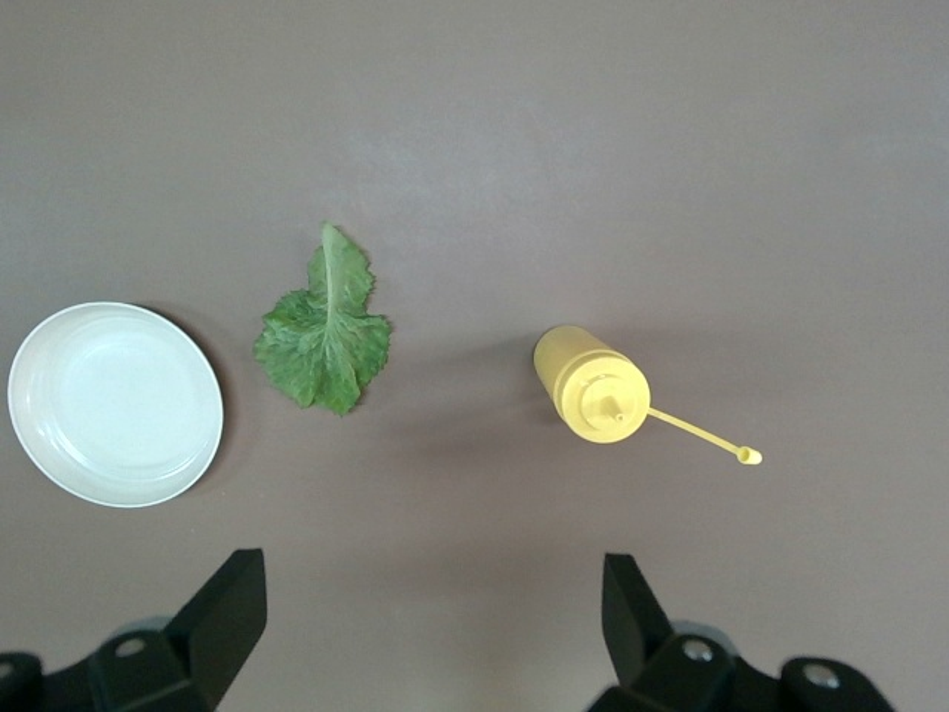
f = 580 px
finger alignment to the leaf ... 131 millimeters to the left, 27 millimeters up
forward distance from the jaw tips along the gripper's pointing direction to the leaf ... 374 millimeters
